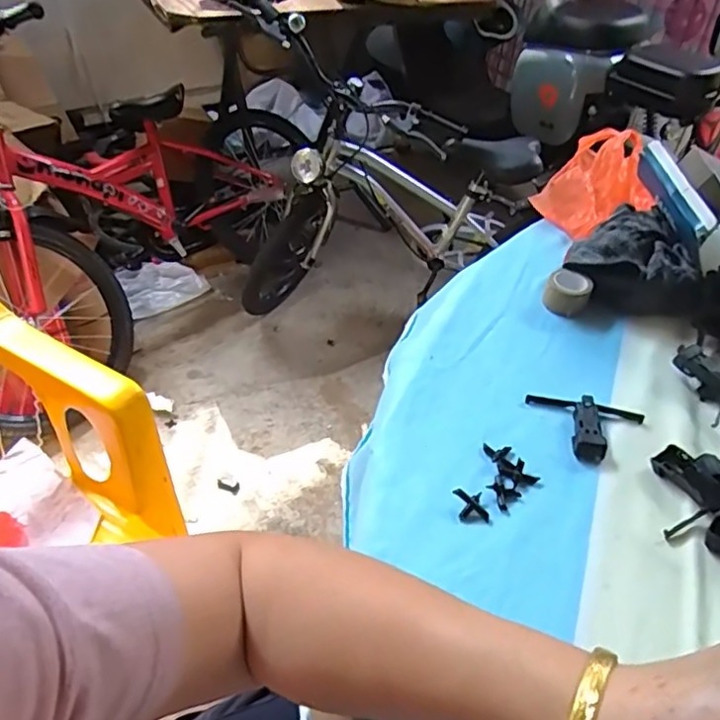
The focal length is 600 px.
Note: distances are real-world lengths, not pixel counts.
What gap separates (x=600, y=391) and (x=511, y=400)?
69 mm

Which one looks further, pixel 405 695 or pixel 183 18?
pixel 183 18

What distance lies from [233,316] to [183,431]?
459 mm

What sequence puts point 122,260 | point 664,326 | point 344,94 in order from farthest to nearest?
point 122,260
point 344,94
point 664,326

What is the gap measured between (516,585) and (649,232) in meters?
0.35

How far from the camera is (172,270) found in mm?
1953

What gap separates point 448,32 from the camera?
224.1 cm

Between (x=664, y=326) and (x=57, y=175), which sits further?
(x=57, y=175)

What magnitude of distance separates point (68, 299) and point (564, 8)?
1.73m

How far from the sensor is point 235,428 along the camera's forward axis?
4.963ft

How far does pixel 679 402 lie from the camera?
45.8cm

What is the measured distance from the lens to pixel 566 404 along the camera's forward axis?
45.1 cm

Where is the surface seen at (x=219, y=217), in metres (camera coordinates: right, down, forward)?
(-0.433, -0.439, 1.852)

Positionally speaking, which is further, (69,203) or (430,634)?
(69,203)

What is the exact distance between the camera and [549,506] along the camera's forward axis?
1.288 feet

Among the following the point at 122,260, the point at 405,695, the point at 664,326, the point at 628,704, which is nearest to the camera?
the point at 628,704

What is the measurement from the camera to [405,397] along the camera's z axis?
46.2 centimetres

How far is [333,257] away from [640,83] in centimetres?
108.7

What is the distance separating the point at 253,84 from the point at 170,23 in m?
1.36

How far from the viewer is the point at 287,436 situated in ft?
4.93

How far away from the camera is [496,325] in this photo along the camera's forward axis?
20.45 inches

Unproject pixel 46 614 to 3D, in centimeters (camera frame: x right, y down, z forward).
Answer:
(-11.5, 9.4, 22.1)

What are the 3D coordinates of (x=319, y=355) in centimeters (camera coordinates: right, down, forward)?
(-11.6, -1.3, 174.4)
